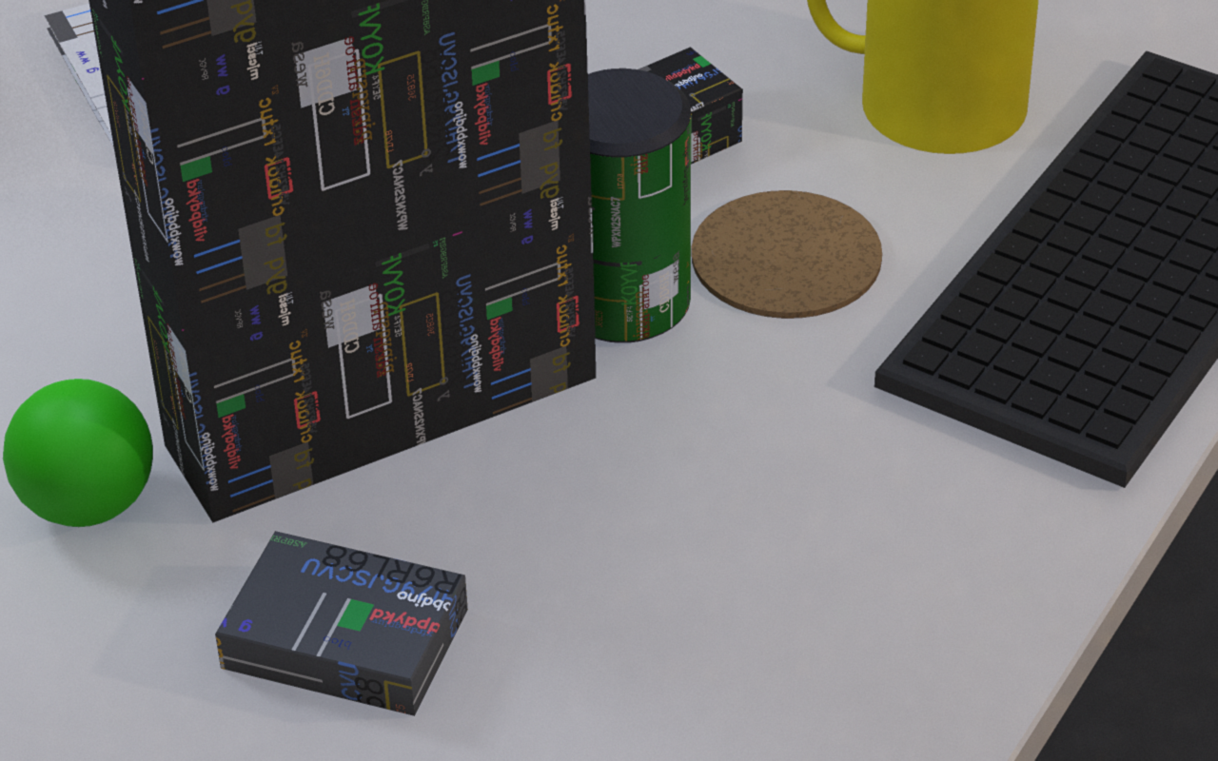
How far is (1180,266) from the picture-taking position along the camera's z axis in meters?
1.388

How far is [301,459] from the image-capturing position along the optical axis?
4.240 ft

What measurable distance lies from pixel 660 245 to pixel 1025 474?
0.201 m

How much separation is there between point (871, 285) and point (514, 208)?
0.224 m

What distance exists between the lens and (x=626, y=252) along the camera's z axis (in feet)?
4.371

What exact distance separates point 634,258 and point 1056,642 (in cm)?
27.2

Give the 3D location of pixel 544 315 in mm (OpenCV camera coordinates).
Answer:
(-30, -30, 1313)

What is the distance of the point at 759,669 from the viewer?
1.219 meters

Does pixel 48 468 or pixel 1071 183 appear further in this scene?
pixel 1071 183

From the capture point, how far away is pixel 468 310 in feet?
4.223

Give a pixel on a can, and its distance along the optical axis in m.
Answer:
(639, 204), 1.314 m

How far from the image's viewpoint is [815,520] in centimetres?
128.5

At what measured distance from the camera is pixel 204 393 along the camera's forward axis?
123.8 centimetres

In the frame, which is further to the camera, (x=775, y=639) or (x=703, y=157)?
(x=703, y=157)

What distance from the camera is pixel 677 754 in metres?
1.185

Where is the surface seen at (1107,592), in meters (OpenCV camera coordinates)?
(0.219, 0.093, 1.249)

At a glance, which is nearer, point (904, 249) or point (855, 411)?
point (855, 411)

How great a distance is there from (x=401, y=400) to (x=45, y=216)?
0.266 metres

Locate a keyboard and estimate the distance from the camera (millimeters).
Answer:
[1088,288], 1374 millimeters
